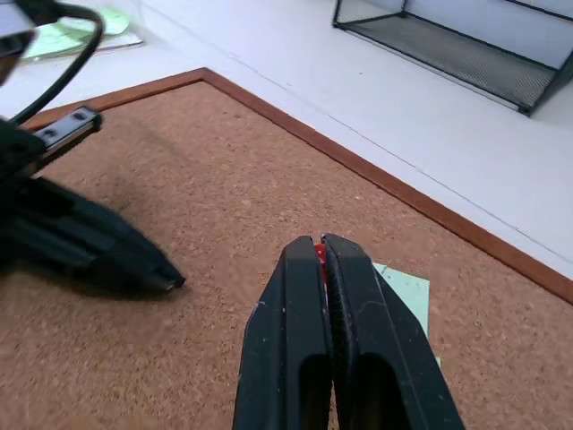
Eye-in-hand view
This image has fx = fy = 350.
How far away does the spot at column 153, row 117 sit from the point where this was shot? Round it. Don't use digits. ten inches
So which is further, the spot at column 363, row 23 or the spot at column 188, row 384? the spot at column 363, row 23
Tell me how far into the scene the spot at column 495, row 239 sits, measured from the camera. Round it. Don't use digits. nine inches
